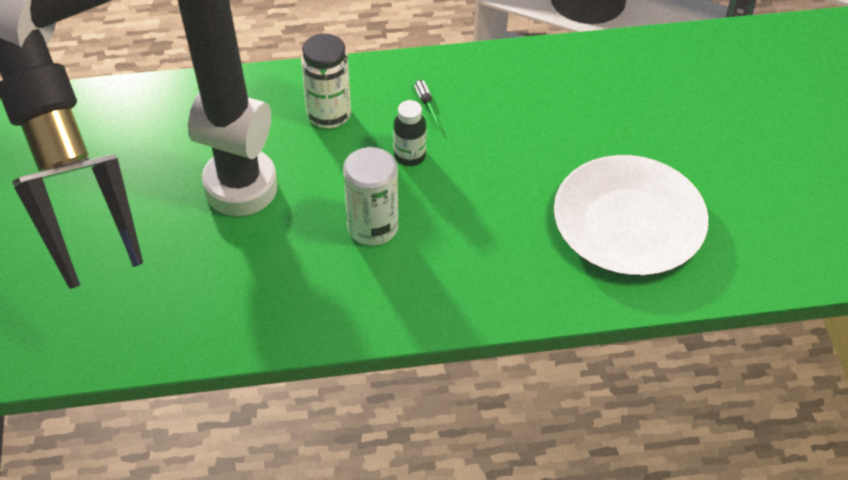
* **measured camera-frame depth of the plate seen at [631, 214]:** 1.61 m
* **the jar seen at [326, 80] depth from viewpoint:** 1.62 m
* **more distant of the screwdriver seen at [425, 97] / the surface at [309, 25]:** the surface at [309, 25]
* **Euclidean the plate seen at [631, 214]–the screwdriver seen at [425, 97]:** 0.34 m
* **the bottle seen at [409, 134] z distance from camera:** 1.61 m
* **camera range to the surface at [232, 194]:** 1.59 m
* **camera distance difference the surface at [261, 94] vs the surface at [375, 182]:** 0.26 m
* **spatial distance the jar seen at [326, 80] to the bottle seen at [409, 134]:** 0.13 m
